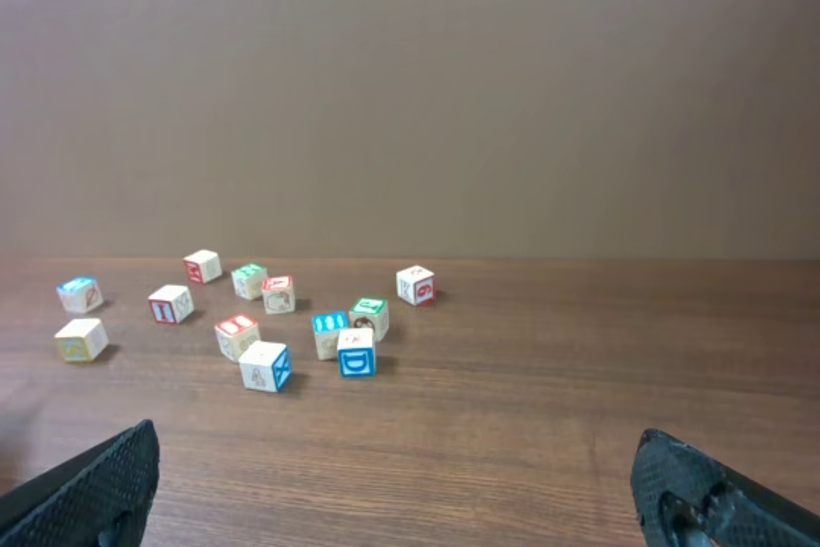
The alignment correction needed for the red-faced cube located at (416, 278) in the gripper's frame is 18 mm right and 148 mm down.
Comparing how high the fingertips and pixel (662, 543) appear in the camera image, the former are higher.
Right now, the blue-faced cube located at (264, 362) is 321 mm from the gripper tips.
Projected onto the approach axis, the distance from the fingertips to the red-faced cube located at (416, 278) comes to 391 mm.
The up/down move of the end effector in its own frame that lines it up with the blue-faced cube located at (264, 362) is 159 mm down.
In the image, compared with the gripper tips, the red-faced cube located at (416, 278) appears higher.
